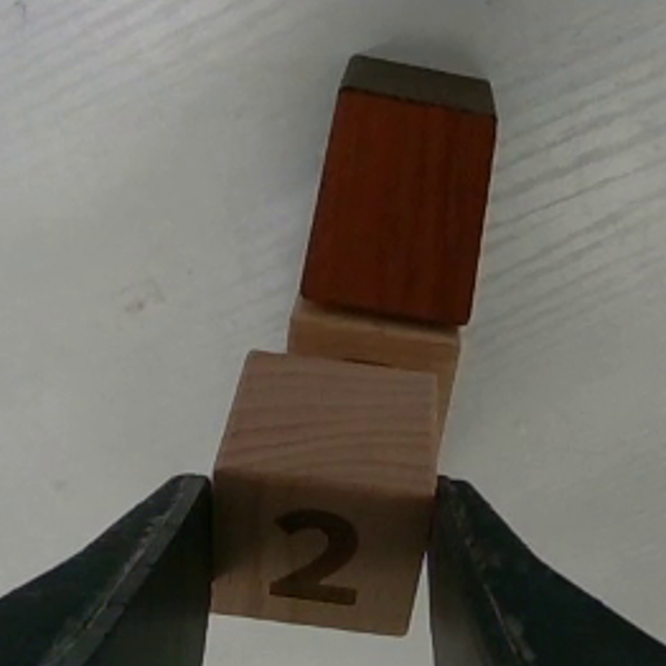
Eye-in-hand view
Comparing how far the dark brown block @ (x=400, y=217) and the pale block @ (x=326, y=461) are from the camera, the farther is the dark brown block.
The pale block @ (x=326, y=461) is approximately 3.0 centimetres in width.
